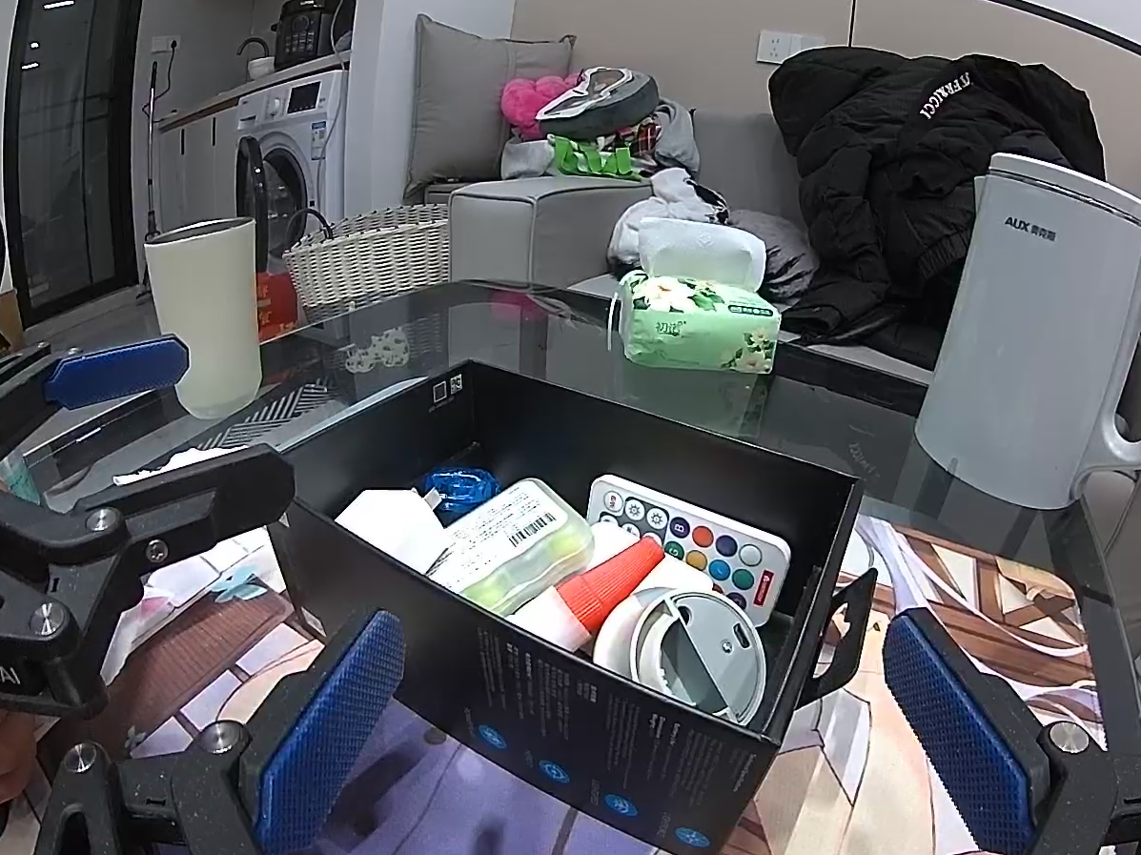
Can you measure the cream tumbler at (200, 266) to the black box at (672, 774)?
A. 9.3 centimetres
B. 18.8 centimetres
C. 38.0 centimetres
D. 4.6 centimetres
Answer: C. 38.0 centimetres
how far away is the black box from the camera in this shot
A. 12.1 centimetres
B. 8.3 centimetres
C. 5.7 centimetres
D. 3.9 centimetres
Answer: A. 12.1 centimetres
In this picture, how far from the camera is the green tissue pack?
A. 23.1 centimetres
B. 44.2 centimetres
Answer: B. 44.2 centimetres
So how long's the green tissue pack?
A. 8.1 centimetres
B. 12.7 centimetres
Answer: B. 12.7 centimetres
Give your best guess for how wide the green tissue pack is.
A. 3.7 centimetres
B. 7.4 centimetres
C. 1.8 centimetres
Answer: B. 7.4 centimetres
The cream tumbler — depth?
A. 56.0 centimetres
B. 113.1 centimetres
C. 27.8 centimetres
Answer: C. 27.8 centimetres
